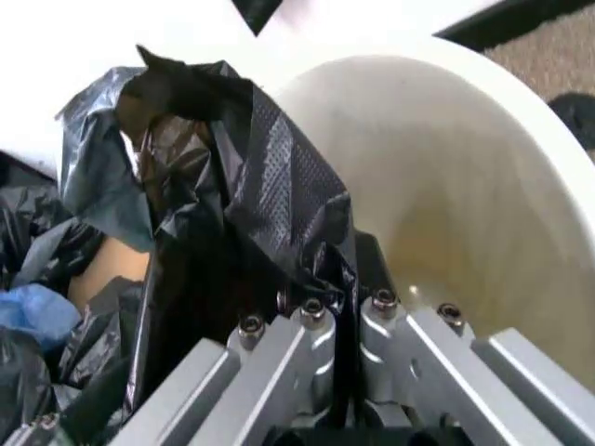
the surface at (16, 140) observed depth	0.585 m
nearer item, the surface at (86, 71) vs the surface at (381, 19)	the surface at (381, 19)
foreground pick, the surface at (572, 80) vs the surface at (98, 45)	the surface at (572, 80)
